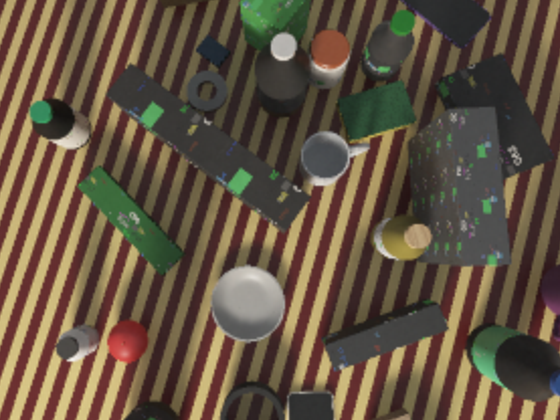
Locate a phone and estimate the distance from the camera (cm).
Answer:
(439,3), 120.8 cm

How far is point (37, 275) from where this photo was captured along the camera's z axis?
1.19m

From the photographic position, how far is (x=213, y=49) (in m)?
1.19

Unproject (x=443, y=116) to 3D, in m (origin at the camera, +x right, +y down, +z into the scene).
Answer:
(0.199, -0.116, 0.946)

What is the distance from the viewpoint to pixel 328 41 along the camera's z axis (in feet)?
3.49

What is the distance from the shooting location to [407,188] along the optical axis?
1.20 metres

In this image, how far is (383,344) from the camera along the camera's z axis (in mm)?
1099

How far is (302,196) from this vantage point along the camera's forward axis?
3.308ft

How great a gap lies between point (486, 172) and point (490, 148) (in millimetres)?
29

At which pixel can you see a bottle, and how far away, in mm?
[61,124], 1057 mm

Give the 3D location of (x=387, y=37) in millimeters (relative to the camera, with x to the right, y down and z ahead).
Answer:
(145, -235, 1030)

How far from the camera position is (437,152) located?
3.264ft

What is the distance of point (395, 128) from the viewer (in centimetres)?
117.0
